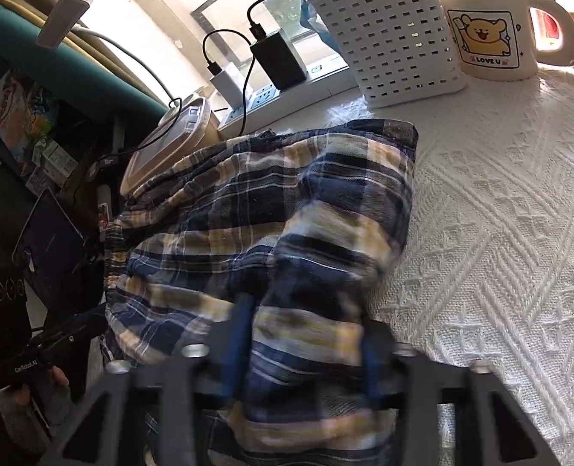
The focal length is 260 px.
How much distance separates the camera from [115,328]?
0.150 m

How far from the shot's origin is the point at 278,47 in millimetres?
230

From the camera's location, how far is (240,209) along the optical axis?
0.132m

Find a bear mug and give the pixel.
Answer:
(490, 36)

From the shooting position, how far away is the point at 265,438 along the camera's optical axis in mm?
75

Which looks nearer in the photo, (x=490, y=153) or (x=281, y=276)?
(x=281, y=276)

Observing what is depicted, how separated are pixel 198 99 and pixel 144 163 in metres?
0.114

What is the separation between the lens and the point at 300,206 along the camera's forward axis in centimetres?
11.4

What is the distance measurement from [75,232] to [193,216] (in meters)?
0.449

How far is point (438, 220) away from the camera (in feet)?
0.410

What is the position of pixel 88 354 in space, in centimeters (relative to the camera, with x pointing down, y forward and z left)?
(16.7, 25.9, 27.8)

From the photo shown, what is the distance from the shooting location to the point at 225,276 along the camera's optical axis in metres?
0.126

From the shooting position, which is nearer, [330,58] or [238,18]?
[330,58]

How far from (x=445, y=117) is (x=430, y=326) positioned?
0.497ft

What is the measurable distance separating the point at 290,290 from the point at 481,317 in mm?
86

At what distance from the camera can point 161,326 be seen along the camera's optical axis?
13.1 cm

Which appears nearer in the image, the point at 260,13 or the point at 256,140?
the point at 256,140

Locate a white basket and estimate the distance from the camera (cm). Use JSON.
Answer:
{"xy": [391, 36], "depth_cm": 14.3}

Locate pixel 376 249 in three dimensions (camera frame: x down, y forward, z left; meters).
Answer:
(0.006, 0.096, -0.034)

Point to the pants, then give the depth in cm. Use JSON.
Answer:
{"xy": [268, 215], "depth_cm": 12.5}
